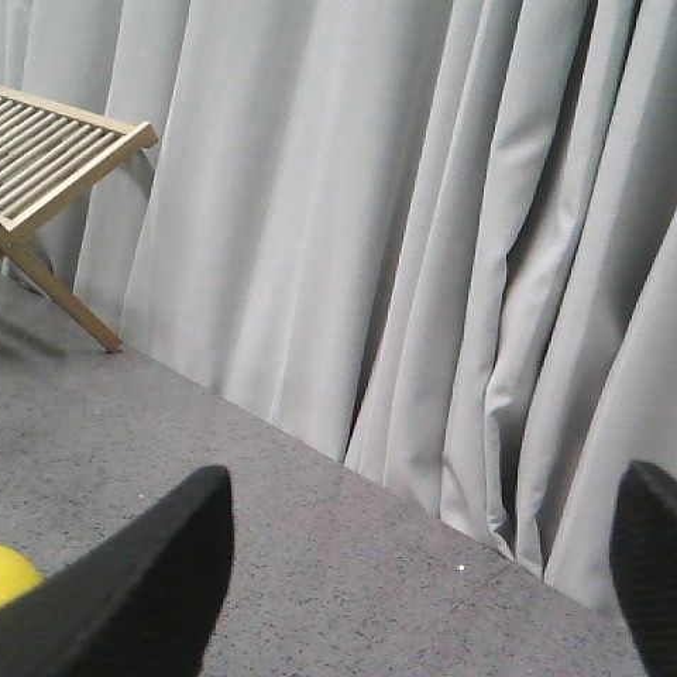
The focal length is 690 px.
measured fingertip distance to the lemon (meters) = 0.30
